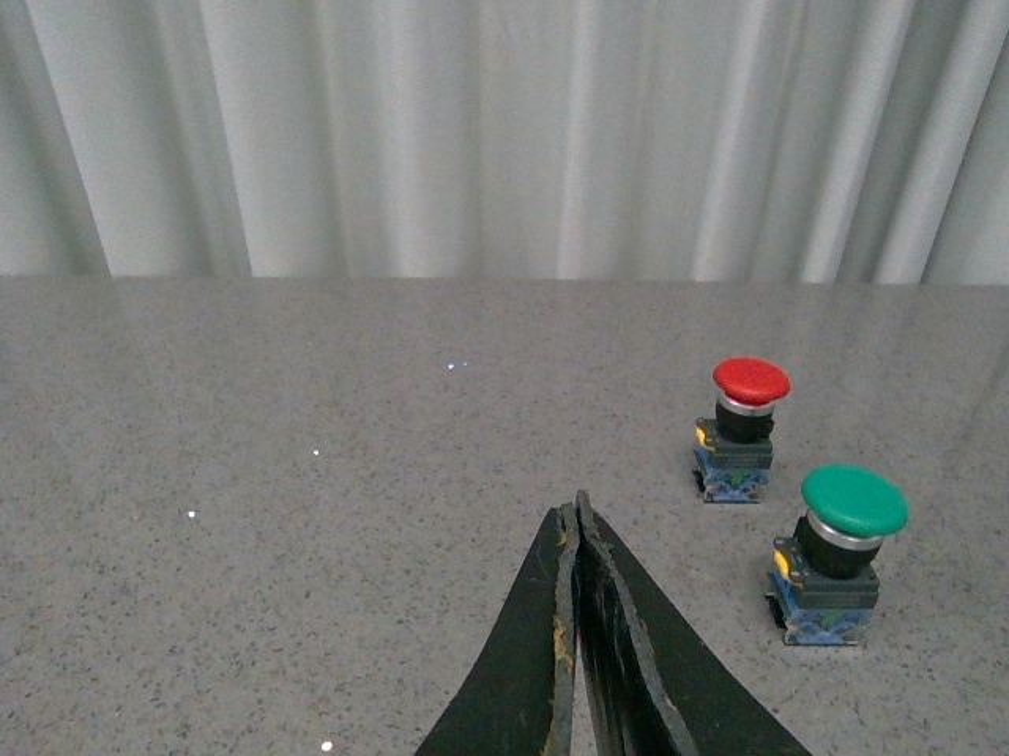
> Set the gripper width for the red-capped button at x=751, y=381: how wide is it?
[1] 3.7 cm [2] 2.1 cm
1
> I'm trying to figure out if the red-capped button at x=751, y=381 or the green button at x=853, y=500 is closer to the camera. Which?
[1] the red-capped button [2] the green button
2
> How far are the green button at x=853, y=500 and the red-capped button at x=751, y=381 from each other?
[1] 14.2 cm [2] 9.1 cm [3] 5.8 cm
2
